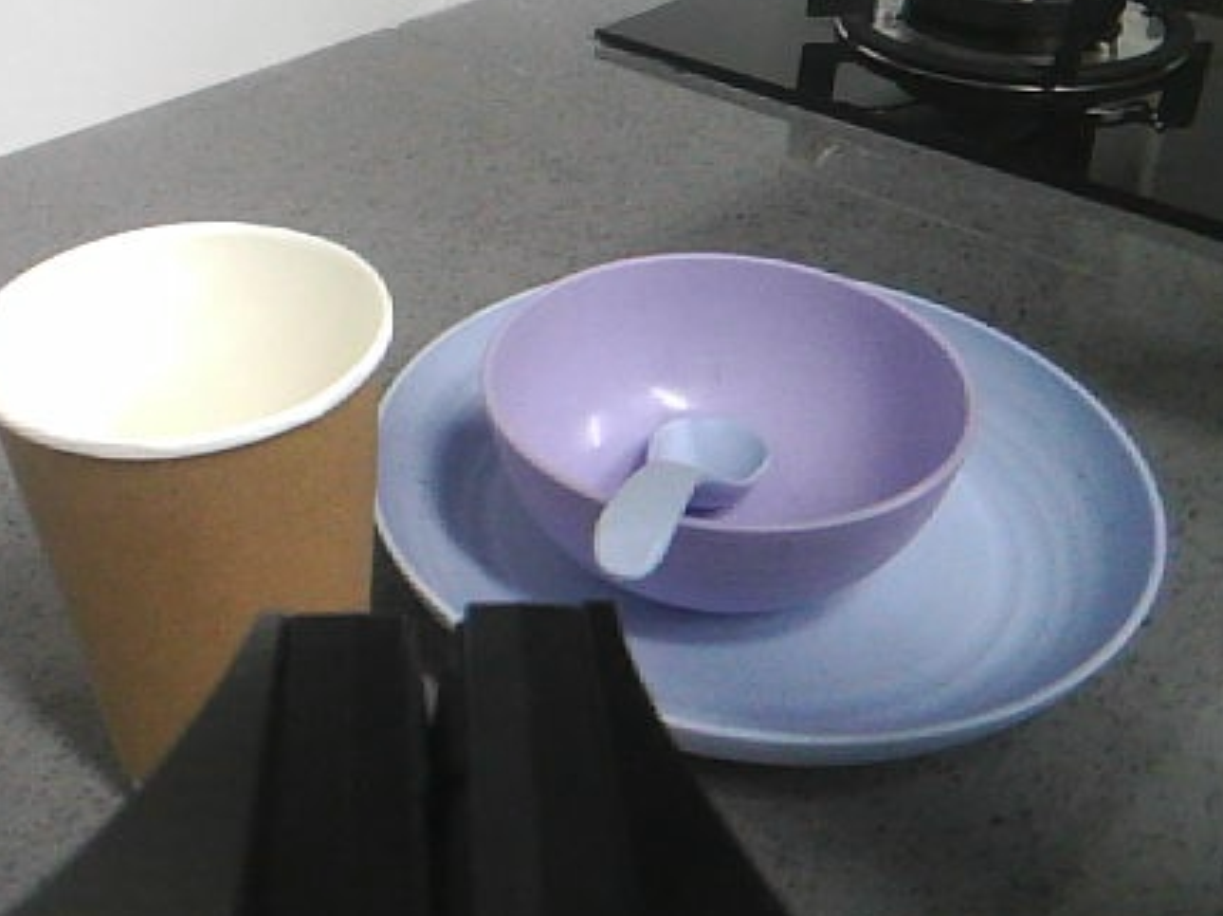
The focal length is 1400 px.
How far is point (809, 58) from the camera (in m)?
0.75
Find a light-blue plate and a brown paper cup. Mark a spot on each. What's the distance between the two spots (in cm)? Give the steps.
Light-blue plate: pixel (1033, 553), depth ≈ 40.3 cm
Brown paper cup: pixel (186, 479), depth ≈ 26.9 cm
Difference in the image plane ≈ 22.0 cm
Depth difference = 40.3 - 26.9 = 13.4 cm
Straight-line distance = sqrt(difference in the image plane^2 + depth difference^2) = sqrt(22.0^2 + 13.4^2) = 25.8 cm
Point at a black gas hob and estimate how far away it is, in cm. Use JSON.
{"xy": [1062, 44], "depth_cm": 66.2}
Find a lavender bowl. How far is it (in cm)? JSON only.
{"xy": [834, 396], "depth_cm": 43.5}
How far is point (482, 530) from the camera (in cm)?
41.7
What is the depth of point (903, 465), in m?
0.40
